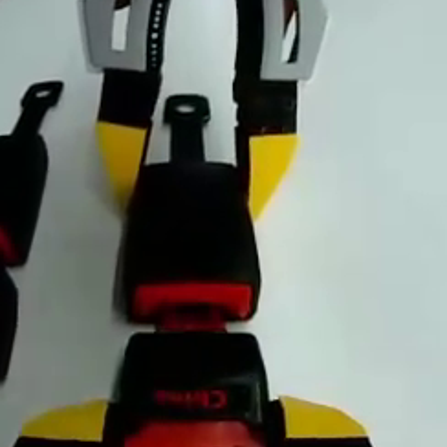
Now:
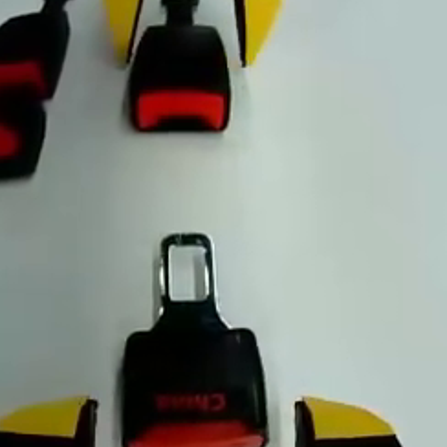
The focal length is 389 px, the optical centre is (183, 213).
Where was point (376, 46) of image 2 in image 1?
[417, 164]
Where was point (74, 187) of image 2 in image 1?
[57, 399]
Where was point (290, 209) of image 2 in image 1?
hidden
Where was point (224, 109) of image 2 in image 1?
[249, 302]
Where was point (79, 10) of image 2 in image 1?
[63, 126]
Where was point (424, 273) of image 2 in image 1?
out of view
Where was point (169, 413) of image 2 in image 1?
moved
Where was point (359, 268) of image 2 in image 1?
out of view
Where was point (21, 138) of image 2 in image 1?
out of view
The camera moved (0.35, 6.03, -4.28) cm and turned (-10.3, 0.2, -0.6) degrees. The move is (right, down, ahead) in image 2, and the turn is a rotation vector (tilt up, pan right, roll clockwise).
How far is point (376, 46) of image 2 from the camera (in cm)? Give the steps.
Match in image 1: (417, 164)
Lens distortion: too large to triangulate
Depth ≈ 25.8 cm
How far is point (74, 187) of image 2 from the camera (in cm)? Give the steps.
Match in image 1: (57, 399)
Lens distortion: too large to triangulate
Depth ≈ 18.9 cm
